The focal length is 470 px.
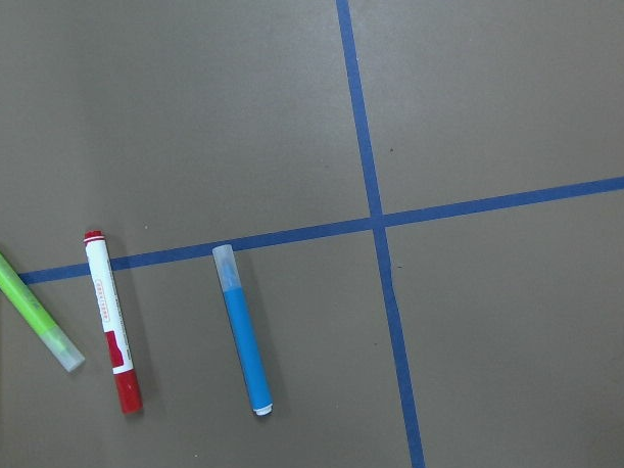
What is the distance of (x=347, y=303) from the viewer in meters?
0.38

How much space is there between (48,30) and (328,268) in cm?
31.5

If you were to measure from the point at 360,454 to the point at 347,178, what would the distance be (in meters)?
0.22

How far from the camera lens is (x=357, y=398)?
1.205 feet

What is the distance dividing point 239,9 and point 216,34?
1.15 inches

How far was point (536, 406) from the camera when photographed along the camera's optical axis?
1.195 ft

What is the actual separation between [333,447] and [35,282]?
27.4 cm

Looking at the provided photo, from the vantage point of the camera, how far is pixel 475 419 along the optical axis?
0.36 m

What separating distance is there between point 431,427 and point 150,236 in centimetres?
26.9

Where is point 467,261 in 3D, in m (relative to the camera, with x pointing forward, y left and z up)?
(0.376, -0.123, -0.022)

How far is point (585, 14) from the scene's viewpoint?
394 mm

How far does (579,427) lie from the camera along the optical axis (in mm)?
362

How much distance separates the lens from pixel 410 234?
379 millimetres

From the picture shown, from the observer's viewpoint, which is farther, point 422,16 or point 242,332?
point 422,16

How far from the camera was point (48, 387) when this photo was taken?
14.68 inches

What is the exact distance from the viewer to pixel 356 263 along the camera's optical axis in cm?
37.8

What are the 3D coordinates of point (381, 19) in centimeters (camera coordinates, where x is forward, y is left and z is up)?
(39.7, -5.8, 18.0)

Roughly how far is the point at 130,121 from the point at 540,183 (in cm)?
34.1

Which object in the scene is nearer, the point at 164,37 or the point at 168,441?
the point at 168,441

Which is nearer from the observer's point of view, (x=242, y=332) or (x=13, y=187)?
(x=242, y=332)

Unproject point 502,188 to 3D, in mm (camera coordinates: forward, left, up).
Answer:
(381, -154, 37)
